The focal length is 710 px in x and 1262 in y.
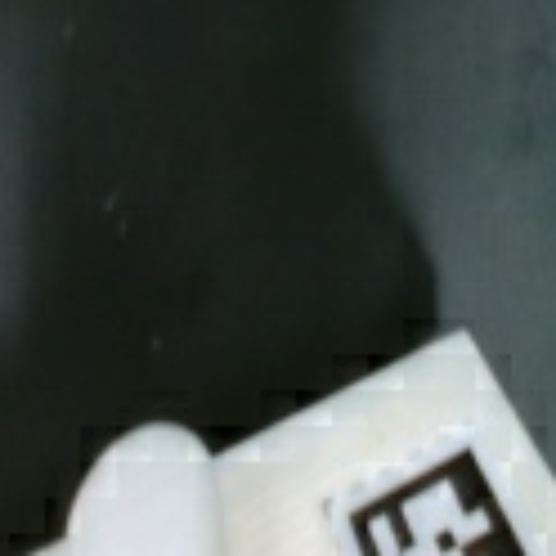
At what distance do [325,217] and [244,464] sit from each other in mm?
26

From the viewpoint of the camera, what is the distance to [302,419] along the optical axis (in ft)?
0.383

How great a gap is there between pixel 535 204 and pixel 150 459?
74mm

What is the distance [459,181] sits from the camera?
121 millimetres

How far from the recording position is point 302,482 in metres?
0.111

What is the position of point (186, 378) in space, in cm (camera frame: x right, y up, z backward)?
(-1.5, -0.9, -11.6)

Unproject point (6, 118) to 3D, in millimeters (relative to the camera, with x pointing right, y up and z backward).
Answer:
(-37, 12, -97)

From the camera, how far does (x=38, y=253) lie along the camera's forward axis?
0.103 m

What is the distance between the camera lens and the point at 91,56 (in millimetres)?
98

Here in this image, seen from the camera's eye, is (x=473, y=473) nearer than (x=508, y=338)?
Yes

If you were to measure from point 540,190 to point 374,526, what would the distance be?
0.049m

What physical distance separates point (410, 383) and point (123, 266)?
4.8 centimetres

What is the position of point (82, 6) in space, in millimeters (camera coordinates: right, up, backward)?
(-27, 21, -96)

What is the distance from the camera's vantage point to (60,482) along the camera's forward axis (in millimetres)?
114

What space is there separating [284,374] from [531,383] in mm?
51

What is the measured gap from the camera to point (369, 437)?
0.371 feet

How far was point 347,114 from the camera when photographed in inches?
4.40

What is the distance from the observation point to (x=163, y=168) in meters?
0.105

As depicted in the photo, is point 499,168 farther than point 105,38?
Yes

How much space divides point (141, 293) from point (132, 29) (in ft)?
0.077
